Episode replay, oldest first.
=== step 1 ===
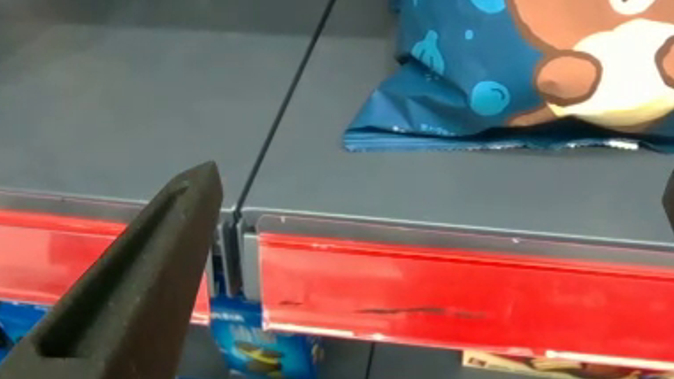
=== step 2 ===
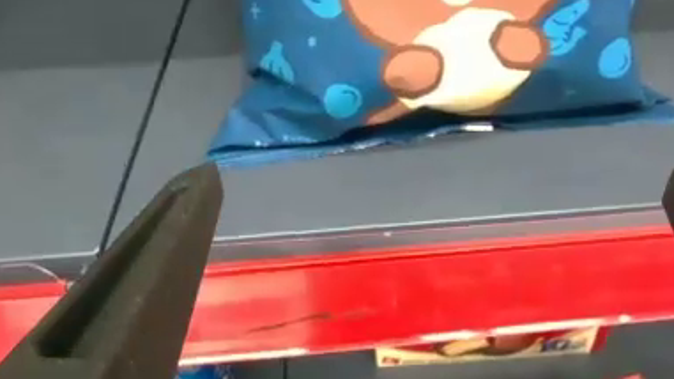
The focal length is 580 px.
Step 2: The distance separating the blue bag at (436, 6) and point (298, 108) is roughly 66 millimeters.
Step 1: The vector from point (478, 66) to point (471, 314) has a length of 94 millimeters.
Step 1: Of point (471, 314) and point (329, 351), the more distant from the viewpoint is point (329, 351).
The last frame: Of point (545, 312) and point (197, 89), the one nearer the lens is point (545, 312).
